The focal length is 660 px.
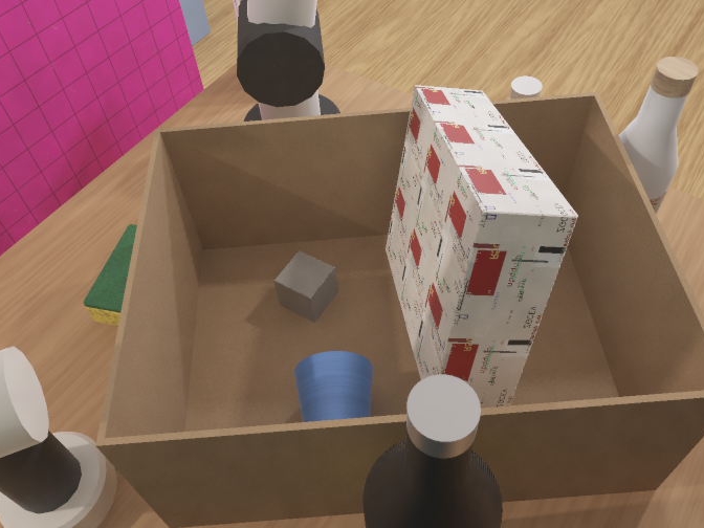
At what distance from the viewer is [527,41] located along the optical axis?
6.641ft

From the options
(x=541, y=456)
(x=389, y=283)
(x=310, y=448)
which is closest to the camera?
(x=310, y=448)

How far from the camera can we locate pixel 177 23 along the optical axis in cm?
105.1

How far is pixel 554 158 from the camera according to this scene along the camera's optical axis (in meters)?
0.646

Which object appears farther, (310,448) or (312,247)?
(312,247)

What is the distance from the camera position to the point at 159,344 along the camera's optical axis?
0.538m

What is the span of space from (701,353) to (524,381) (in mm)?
186

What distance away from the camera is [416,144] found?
1.822 feet

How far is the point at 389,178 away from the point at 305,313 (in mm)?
158

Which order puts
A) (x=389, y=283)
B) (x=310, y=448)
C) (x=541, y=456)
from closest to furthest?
1. (x=310, y=448)
2. (x=541, y=456)
3. (x=389, y=283)

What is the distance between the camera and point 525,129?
24.18 inches

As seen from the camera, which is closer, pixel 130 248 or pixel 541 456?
pixel 541 456

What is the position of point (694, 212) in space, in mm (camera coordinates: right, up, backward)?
(374, 57, -720)

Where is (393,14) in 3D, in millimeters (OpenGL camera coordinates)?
(136, 820, -2158)

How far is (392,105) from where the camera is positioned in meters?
0.861

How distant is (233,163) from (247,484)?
0.979 feet

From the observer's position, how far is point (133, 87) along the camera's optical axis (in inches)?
40.53

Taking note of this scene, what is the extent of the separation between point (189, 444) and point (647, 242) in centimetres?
36.6

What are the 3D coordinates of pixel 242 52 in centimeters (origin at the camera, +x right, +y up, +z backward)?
(-11.1, 21.4, -66.6)

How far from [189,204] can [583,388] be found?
0.417 metres

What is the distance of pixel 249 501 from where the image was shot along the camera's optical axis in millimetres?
502

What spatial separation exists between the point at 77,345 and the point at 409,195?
36.4 cm
